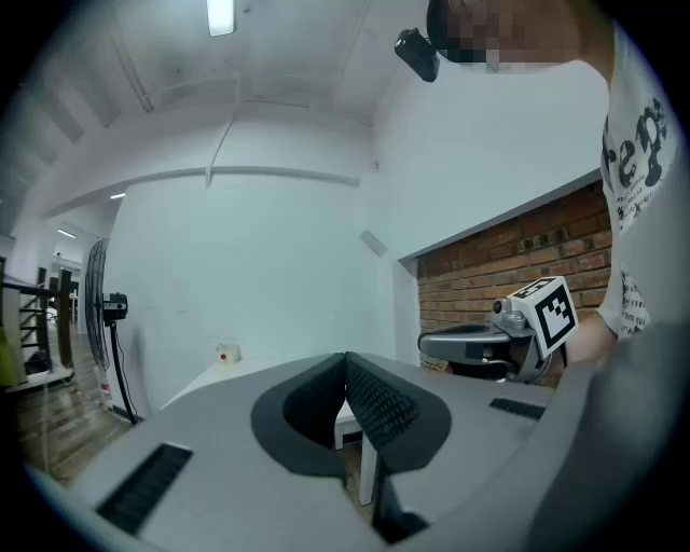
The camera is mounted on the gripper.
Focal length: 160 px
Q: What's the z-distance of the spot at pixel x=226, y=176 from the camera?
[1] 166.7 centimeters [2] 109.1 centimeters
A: 2
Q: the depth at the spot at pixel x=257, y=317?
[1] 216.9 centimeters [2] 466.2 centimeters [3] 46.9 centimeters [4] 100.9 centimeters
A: 4
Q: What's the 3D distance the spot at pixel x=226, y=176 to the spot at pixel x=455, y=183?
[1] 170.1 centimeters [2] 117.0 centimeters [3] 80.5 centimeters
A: 1
